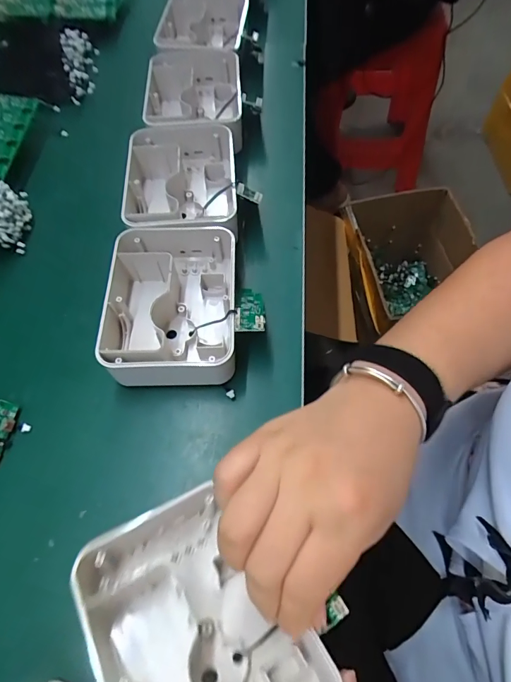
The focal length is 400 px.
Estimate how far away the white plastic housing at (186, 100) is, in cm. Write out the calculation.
Endpoints: (235, 53), (235, 152)
True size ≈ 11.1 cm
Size in pixels = 152 - 53 = 99 px
Distance from the camera = focal length · true size / size in pixels = 400 · 11.1 / 99 = 44.8 cm
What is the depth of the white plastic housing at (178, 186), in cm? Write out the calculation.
Endpoints: (124, 179), (235, 179)
True size ≈ 10.7 cm
Size in pixels = 235 - 124 = 111 px
Distance from the camera = focal length · true size / size in pixels = 400 · 10.7 / 111 = 38.6 cm
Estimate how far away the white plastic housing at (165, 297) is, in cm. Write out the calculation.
Endpoints: (164, 227), (164, 385)
True size ≈ 13.0 cm
Size in pixels = 385 - 227 = 158 px
Distance from the camera = focal length · true size / size in pixels = 400 · 13.0 / 158 = 32.9 cm
